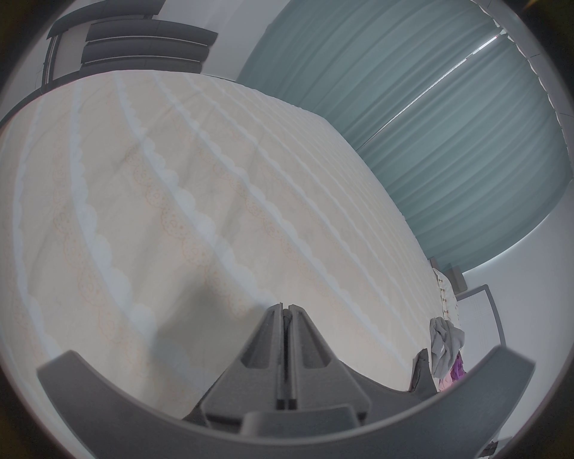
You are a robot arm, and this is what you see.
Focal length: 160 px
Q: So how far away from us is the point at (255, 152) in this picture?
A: 8.6 inches
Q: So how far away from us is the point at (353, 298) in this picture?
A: 7.7 inches
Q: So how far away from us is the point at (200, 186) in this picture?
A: 5.3 inches
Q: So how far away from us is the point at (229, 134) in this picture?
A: 8.0 inches
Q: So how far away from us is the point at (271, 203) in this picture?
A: 7.3 inches
